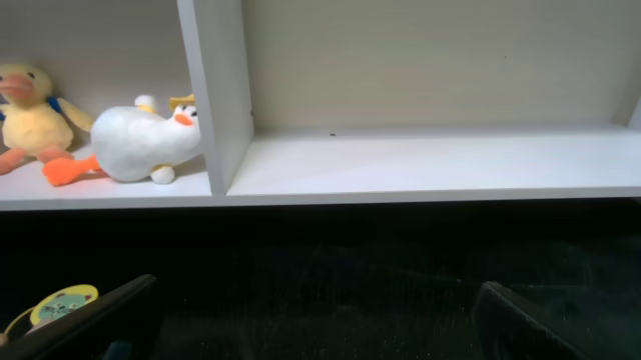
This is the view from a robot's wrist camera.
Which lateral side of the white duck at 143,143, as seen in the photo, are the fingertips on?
right
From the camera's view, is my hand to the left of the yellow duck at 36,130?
No
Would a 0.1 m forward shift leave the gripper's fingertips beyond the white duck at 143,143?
No
